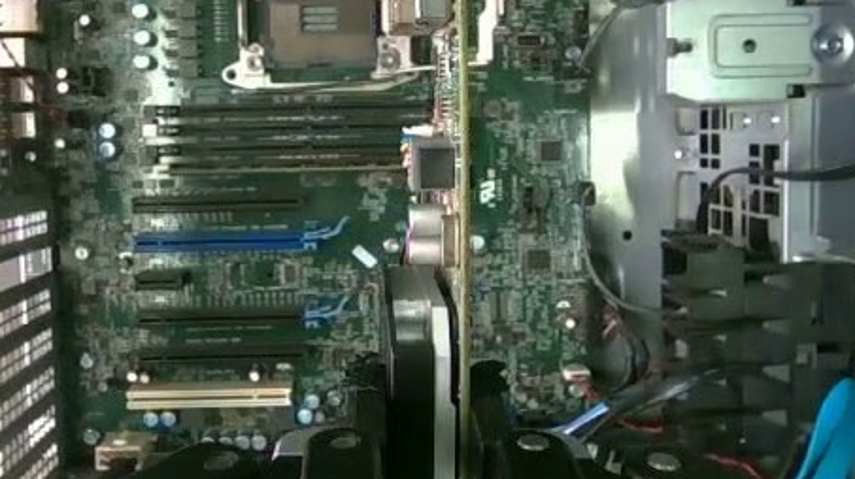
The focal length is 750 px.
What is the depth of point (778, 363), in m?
0.33
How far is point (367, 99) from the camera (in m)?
0.39
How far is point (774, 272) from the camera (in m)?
0.33
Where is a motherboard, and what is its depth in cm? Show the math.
Position in the image: (253, 149)
Endpoints: (29, 157), (586, 143)
Apparent size = sqrt((586 - 29)^2 + (157 - 143)^2) = 557 px
Real size ≈ 29.4 cm
Distance from the camera = focal length * real size / apparent size = 750 * 29.4 / 557 = 39.6 cm
